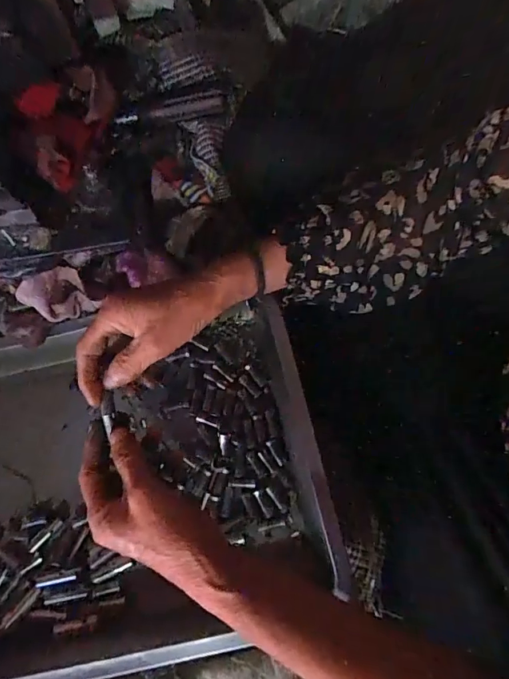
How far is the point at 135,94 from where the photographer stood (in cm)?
38.5

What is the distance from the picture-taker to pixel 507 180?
322 millimetres

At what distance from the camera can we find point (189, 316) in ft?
0.989

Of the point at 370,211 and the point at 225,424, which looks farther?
the point at 225,424

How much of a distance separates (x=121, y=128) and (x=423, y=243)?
0.949ft

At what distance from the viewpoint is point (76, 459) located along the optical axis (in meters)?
0.400

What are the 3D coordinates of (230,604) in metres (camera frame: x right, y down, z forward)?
(-0.016, 0.157, 0.264)

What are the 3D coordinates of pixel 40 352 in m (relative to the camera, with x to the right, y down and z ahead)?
(-0.206, 0.011, 0.395)

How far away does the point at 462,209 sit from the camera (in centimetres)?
33.9

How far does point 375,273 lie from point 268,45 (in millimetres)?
469

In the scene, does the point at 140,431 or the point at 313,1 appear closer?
the point at 140,431

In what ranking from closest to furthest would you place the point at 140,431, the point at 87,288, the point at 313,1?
the point at 87,288
the point at 140,431
the point at 313,1

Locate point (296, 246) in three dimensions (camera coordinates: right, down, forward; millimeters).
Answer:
(30, -72, 325)

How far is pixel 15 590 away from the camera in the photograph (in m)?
0.366

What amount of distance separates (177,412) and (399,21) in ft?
2.789

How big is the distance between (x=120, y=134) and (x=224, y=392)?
264 mm

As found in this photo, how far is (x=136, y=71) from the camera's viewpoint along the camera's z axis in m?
0.384

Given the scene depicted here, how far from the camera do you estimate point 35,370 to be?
1.351 ft

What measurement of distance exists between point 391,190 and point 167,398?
0.870 ft

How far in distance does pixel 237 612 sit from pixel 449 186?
327 millimetres

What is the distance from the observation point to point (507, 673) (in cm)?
26.6

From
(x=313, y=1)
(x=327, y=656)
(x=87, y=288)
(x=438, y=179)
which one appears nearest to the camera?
(x=327, y=656)

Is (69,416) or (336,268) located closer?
(336,268)
